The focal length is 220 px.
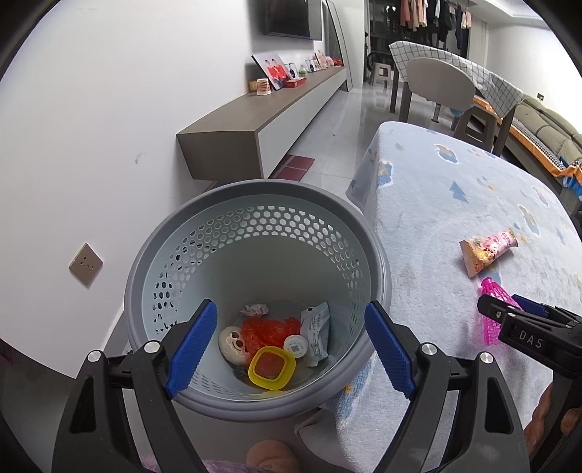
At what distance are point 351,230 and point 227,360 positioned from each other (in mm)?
288

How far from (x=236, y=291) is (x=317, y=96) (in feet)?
4.14

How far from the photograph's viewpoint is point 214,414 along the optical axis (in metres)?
0.11

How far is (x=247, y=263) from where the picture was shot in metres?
0.36

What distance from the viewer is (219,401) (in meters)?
0.12

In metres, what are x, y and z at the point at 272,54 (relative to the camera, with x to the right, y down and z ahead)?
(-0.110, -1.114, 0.962)

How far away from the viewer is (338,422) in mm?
124

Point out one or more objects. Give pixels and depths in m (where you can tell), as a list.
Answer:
- round grey basket [255,193]: 0.284 m
- yellow lid [272,368]: 0.322 m
- long low cabinet [255,120]: 0.639 m
- sofa [538,124]
- chair [437,84]: 0.671 m
- wall socket [86,264]

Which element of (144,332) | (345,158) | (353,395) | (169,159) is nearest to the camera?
(353,395)

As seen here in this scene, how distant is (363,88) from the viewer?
2717 millimetres

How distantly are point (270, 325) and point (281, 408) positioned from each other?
0.808 feet

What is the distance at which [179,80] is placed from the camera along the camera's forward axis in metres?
0.55

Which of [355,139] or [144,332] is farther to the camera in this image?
[355,139]

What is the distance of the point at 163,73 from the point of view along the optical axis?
1.558 ft

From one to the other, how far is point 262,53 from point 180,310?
1349 mm

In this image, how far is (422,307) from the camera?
177mm

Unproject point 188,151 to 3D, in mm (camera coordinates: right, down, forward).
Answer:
(-369, -328, 688)

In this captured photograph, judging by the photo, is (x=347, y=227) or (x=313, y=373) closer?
(x=347, y=227)
